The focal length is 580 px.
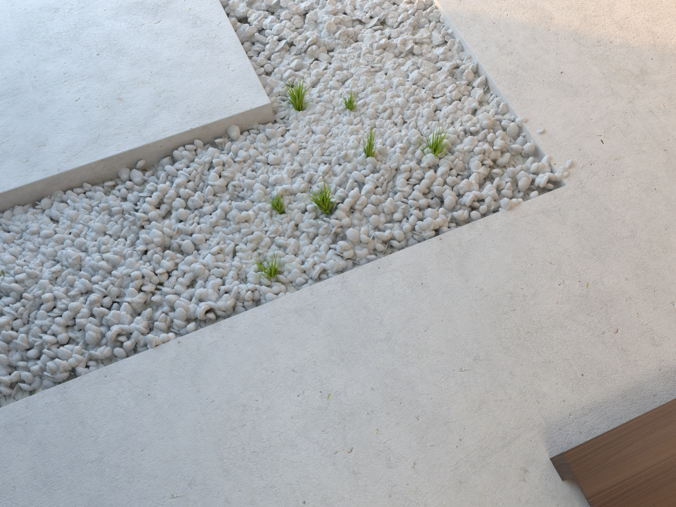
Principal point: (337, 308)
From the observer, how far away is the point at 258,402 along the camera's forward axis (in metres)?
1.73

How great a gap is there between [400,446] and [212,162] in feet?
3.89

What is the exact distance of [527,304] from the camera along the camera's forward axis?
186cm

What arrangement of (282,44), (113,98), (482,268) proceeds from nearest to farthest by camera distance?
(482,268), (113,98), (282,44)

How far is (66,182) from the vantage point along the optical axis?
203cm

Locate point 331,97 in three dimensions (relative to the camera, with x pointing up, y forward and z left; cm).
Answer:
(80, 219, 3)

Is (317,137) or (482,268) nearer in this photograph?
(482,268)

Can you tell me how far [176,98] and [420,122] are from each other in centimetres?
90

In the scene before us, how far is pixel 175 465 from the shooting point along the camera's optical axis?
1660mm

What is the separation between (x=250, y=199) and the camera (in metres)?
2.05

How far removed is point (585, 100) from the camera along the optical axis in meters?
2.19

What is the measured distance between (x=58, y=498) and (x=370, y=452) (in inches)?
34.6

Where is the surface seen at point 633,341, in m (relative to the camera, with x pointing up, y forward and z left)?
(-0.10, 1.81, -0.92)

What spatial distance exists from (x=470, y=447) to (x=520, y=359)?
0.32m

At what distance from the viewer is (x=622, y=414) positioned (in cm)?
172

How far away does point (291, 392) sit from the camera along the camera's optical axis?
1746mm

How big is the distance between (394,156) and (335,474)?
1.10 metres

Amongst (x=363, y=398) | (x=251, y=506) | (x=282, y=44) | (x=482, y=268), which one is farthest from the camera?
(x=282, y=44)

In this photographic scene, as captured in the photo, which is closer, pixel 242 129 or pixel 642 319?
pixel 642 319

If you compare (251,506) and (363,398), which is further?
(363,398)

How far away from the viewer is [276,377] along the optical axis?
176cm

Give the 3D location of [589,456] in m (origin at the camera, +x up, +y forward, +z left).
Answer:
(-0.40, 1.58, -0.68)

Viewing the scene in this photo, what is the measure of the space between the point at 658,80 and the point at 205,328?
193 centimetres
